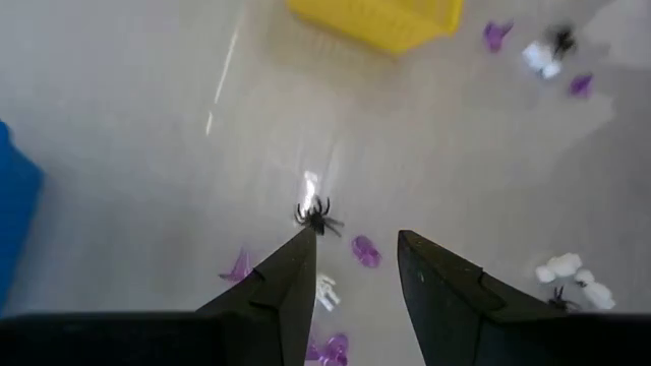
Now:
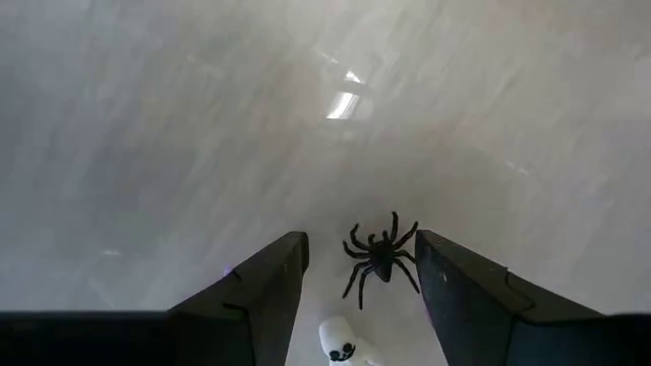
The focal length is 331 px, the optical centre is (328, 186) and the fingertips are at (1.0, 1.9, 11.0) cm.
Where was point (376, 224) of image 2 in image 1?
[309, 203]
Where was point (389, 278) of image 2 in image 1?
[323, 233]
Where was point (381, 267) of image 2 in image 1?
[318, 228]
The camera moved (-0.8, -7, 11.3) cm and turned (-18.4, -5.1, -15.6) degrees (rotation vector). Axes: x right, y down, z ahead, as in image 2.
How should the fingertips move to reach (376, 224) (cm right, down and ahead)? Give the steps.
In image 1: (309, 203)
Lens distortion: small
Without the rotation = (309, 203) rotated by (18.4, 5.1, 15.6) degrees = (349, 94)
Disparity in y = 94 - 224 = -130 px
Pixels from centre = 94 - 186 = -92 px
Depth = (focal length * move down - pixels from centre * move ahead) / disparity = (331 * (-7) - (-92) * 11.3) / (-130) = (-2317 - (-1039.6)) / (-130) = -1277.4 / (-130) = 9.8 cm
Right of the camera = (x - centre x) * depth / focal length = (376 - 328) * 9.8 / 331 = 1.4 cm
Down from the camera = (y - centre y) * depth / focal length = (224 - 186) * 9.8 / 331 = 1.1 cm
From the fingertips = (right, down, depth) - fingertips = (1.4, 1.1, 9.8) - (1.0, 1.9, 11.0) = (0.4, -0.8, -1.2) cm
Would closing now pinch that exact spot? maybe
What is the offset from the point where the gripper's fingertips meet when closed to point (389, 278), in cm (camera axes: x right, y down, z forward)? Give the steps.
In image 1: (323, 233)
Lens distortion: small
Without the rotation = (323, 233) rotated by (18.4, 5.1, 15.6) degrees = (354, 128)
Disparity in y = 128 - 278 = -150 px
Pixels from centre = 128 - 186 = -58 px
Depth = (focal length * move down - pixels from centre * move ahead) / disparity = (331 * (-7) - (-58) * 11.3) / (-150) = (-2317 - (-655.4)) / (-150) = -1661.6 / (-150) = 11.1 cm
Right of the camera = (x - centre x) * depth / focal length = (389 - 328) * 11.1 / 331 = 2.0 cm
Down from the camera = (y - centre y) * depth / focal length = (278 - 186) * 11.1 / 331 = 3.1 cm
From the fingertips = (right, down, depth) - fingertips = (2.0, 3.1, 11.1) - (1.0, 1.9, 11.0) = (1.0, 1.2, 0.1) cm
Would closing now pinch that exact spot? maybe
